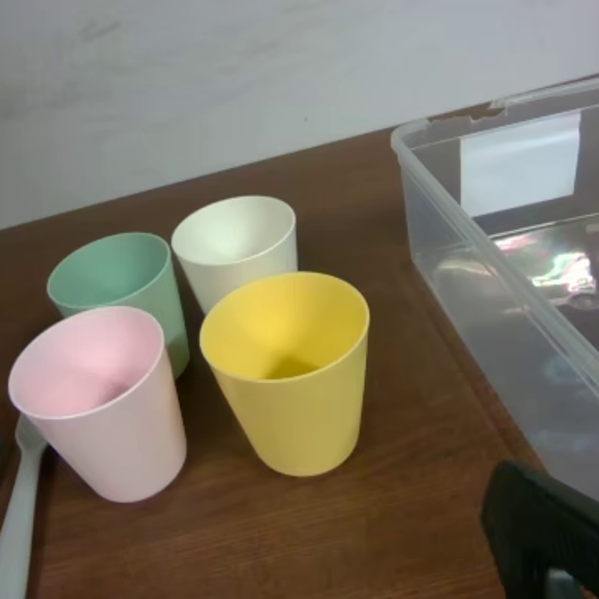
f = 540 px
> Suppose you trimmed away the left half of the picture. Would most of the container at pixel column 581, row 200 remain?
[a] no
[b] yes
[b] yes
> To slide the container at pixel column 581, row 200 away from the centre of the photo, which side of it should you push on, right or left?
[a] right
[b] left
[b] left
